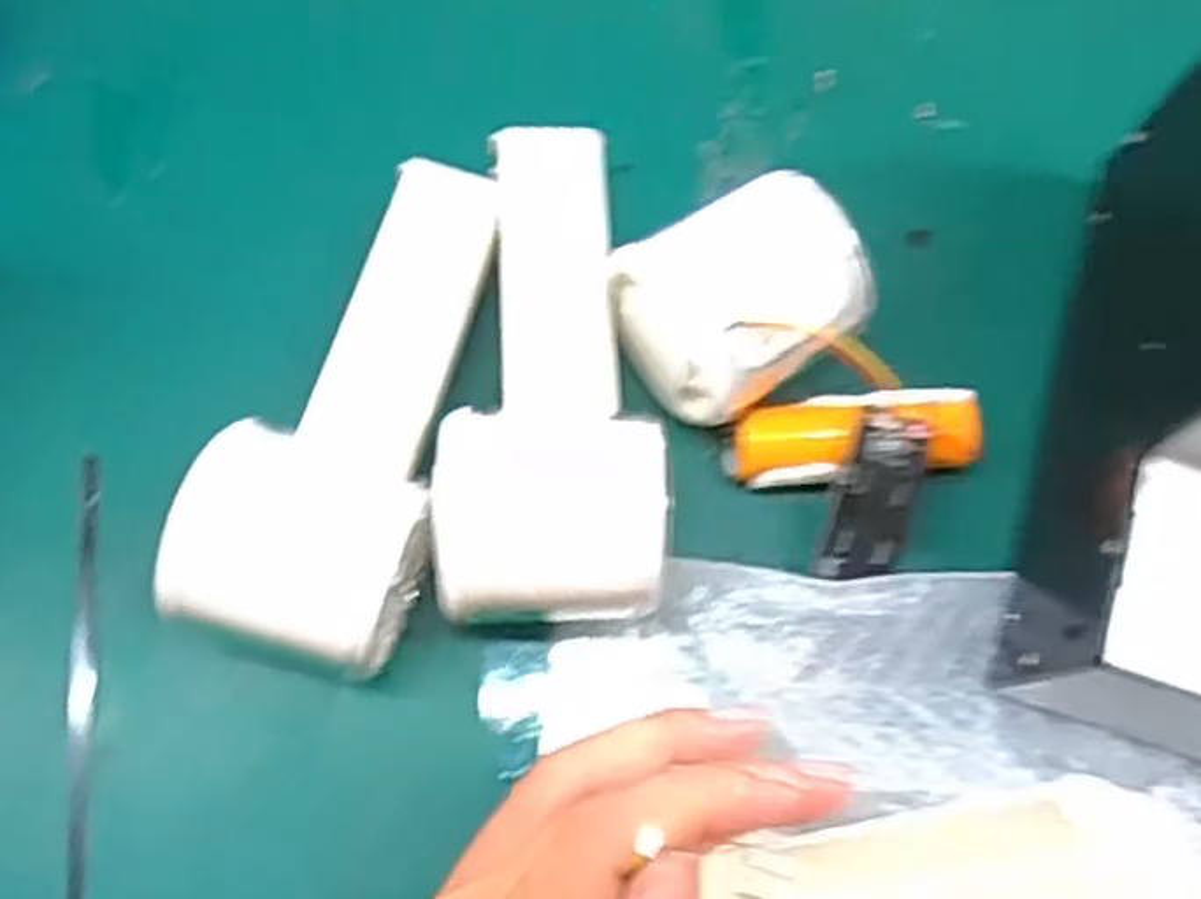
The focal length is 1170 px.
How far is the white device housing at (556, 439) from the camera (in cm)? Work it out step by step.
Endpoints: (549, 126), (549, 622)
True size ≈ 14.7 cm
Apparent size = 622 - 126 = 496 px
Distance = focal length × true size / apparent size = 1170 × 14.7 / 496 = 34.7 cm
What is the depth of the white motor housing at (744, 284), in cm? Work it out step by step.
Endpoints: (627, 357), (861, 239)
True size ≈ 7.9 cm
Apparent size = √((861 - 627)² + (357 - 239)²) = 262 px
Distance = focal length × true size / apparent size = 1170 × 7.9 / 262 = 35.3 cm
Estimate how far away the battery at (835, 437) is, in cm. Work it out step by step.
Endpoints: (728, 449), (984, 423)
True size ≈ 7.8 cm
Apparent size = √((984 - 728)² + (449 - 423)²) = 257 px
Distance = focal length × true size / apparent size = 1170 × 7.8 / 257 = 35.5 cm
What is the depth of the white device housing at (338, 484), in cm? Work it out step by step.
Endpoints: (423, 157), (259, 642)
True size ≈ 14.7 cm
Apparent size = √((423 - 259)² + (642 - 157)²) = 512 px
Distance = focal length × true size / apparent size = 1170 × 14.7 / 512 = 33.6 cm
